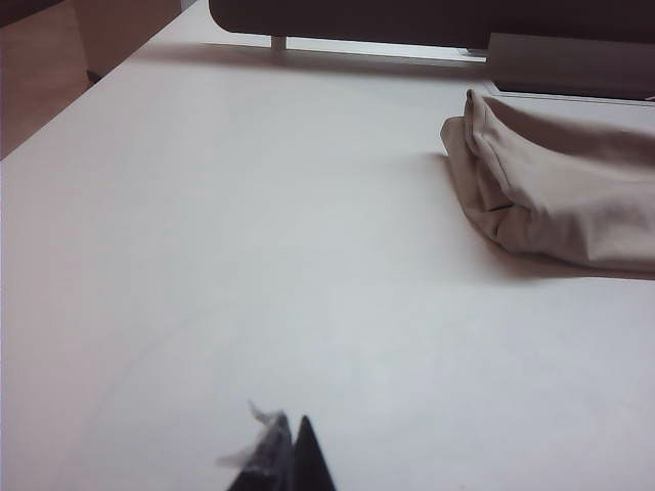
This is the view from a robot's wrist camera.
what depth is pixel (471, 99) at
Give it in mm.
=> 431mm
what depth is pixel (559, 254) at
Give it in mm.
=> 330mm
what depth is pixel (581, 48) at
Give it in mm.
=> 679mm
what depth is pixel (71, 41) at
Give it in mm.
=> 2909mm
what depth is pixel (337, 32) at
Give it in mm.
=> 704mm
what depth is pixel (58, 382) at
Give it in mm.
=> 238mm
